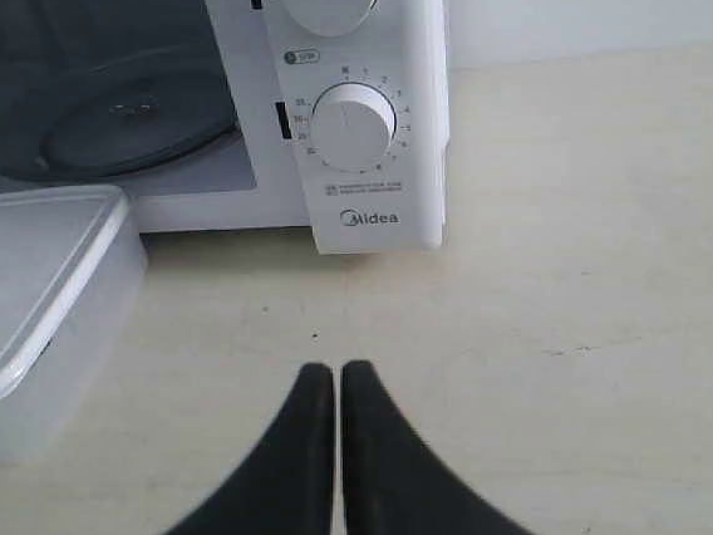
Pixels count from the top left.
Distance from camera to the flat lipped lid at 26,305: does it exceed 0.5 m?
no
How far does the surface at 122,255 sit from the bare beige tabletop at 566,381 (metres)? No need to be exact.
0.28 m
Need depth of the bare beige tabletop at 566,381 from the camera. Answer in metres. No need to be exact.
0.32 m
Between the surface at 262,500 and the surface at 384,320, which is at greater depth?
the surface at 384,320
